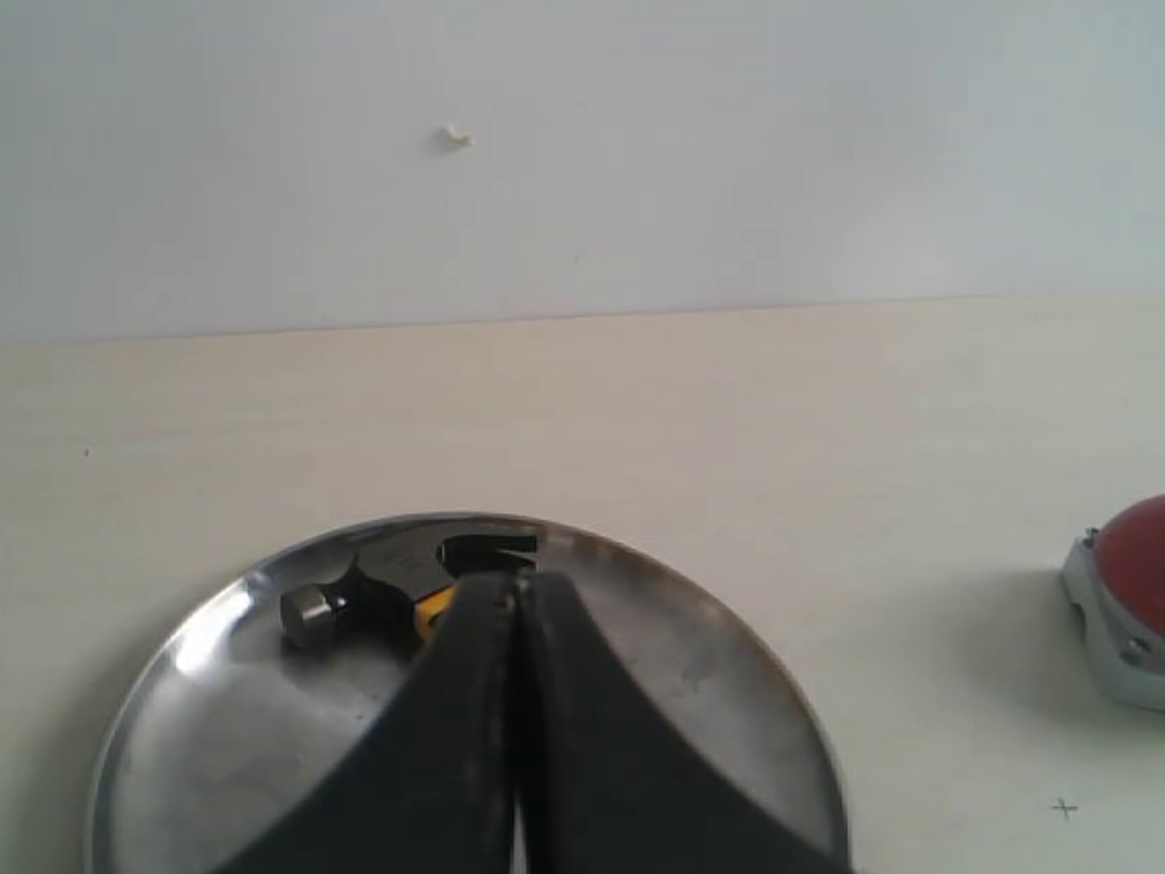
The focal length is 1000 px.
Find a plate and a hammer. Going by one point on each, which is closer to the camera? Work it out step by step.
Plate: pixel (234, 719), depth ≈ 37.9 cm
Hammer: pixel (398, 582), depth ≈ 41.9 cm
Depths: 37.9 < 41.9
Answer: plate
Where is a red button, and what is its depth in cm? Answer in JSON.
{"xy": [1131, 541], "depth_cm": 43.5}
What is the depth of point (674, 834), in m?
0.067
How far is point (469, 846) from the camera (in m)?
0.065
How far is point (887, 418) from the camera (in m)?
0.610
